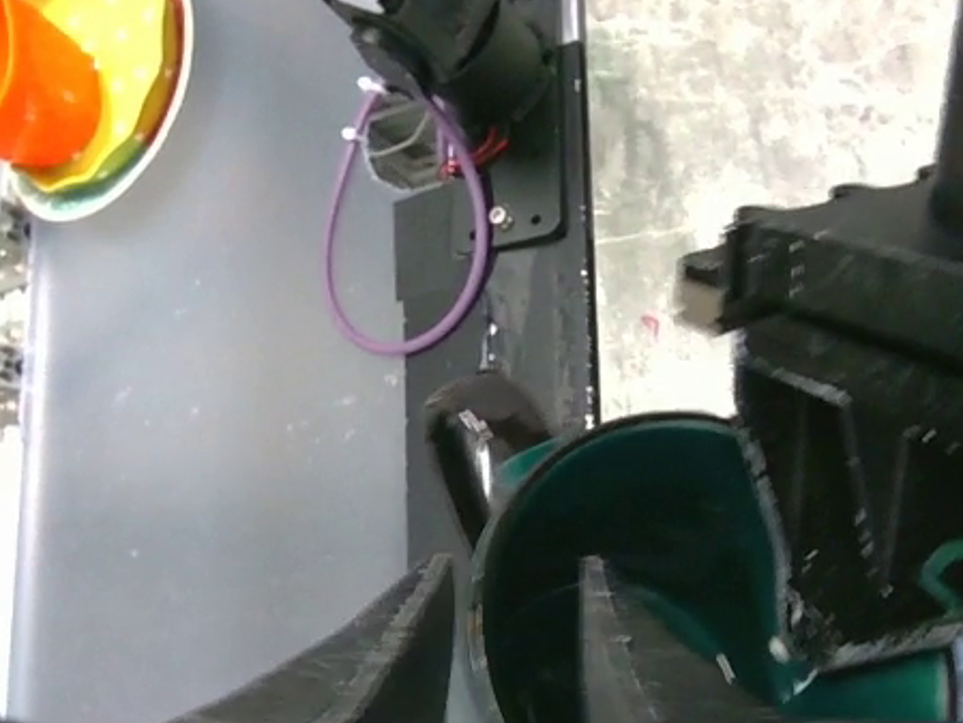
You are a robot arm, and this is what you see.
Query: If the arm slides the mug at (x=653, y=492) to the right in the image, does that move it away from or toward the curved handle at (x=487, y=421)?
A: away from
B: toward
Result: A
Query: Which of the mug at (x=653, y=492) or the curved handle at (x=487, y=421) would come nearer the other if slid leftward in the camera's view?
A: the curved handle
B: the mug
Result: B
